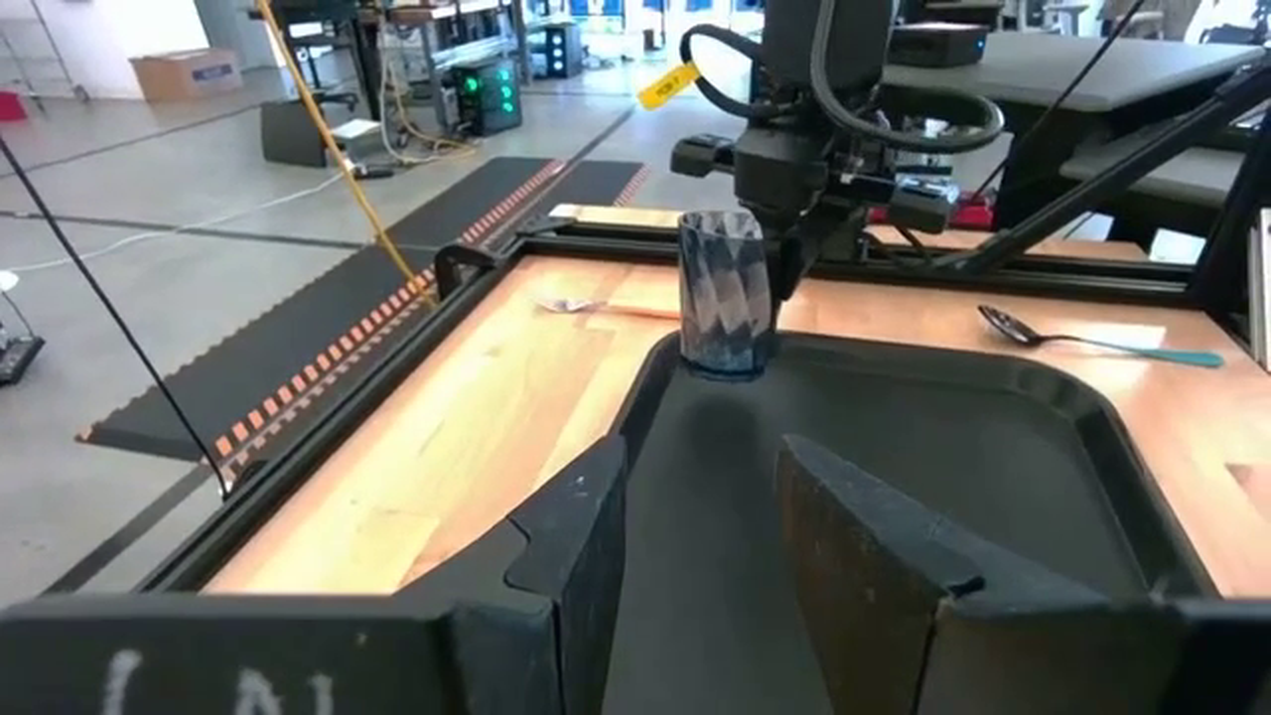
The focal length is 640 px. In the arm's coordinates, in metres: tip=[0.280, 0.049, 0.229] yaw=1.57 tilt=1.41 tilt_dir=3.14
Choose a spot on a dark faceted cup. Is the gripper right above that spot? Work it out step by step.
Dark faceted cup: at (721, 294)
Spot straight below the gripper: below the image
Offset right in the image ~ 0.045 m
Offset up in the image ~ 0.337 m
Image right, in the arm's axes = (cos(yaw), sin(yaw)) = (cos(1.57), sin(1.57)) = (0.001, 1.000)
Image up, in the arm's axes = (-sin(yaw), cos(yaw)) = (-1.000, 0.001)
Move = offset right * image right + offset up * image up = 0.045 * (0.001, 1.000) + 0.337 * (-1.000, 0.001) = (-0.337, 0.045) m
Goal = tip + move = (0.280, 0.049) + (-0.337, 0.045) = (-0.057, 0.094) m
Length of the move = sqrt((-0.337)**2 + 0.045**2) = 0.340 m
Lined up (within 0.02 m)? 0.340 >= 0.02, so no
